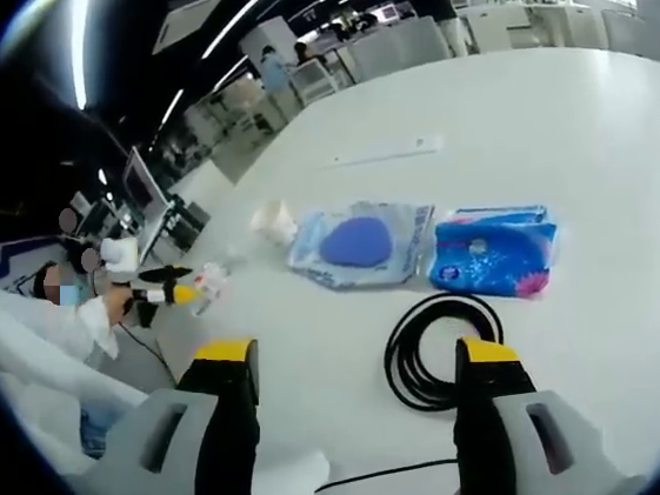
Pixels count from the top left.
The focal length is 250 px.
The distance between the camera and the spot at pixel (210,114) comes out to 451.7 centimeters.
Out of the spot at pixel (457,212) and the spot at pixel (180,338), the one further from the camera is the spot at pixel (180,338).
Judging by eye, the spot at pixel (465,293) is 21.9 centimeters from the camera.
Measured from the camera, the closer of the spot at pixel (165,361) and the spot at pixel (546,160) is the spot at pixel (546,160).
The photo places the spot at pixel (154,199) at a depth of 70.3 centimeters.
